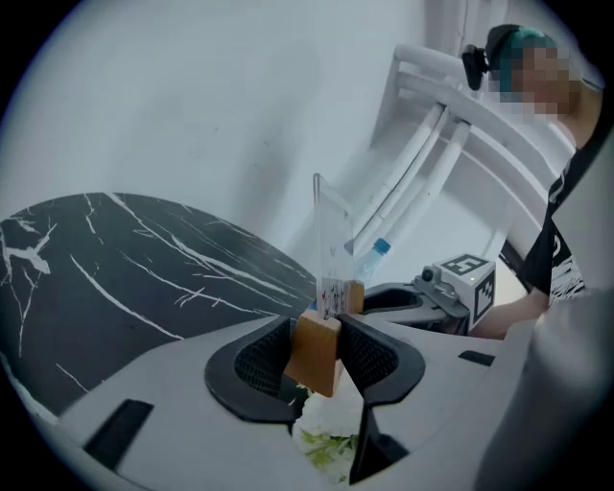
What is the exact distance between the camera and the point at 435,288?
0.149 meters

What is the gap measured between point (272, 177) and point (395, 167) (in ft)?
1.948

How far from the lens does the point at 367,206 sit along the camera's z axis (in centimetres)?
65.9

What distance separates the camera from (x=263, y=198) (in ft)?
1.771

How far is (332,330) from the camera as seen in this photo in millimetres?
87

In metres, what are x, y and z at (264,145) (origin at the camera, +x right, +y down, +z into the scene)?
(-0.146, -0.319, 0.401)

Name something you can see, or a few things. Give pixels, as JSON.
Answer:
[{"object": "panel", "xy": [330, 236]}]

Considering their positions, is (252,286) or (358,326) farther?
(252,286)

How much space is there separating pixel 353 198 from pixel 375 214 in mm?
271

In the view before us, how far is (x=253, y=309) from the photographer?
0.228 metres

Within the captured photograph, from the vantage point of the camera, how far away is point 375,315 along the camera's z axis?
13.3cm

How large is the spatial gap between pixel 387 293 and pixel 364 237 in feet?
1.711

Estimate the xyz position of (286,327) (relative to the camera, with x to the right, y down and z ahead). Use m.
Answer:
(-0.017, 0.061, 0.097)

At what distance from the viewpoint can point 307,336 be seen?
0.306ft

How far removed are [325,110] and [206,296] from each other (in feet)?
2.299

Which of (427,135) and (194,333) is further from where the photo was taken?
(427,135)

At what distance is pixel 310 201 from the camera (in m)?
0.795

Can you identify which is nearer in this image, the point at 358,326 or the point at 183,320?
the point at 358,326
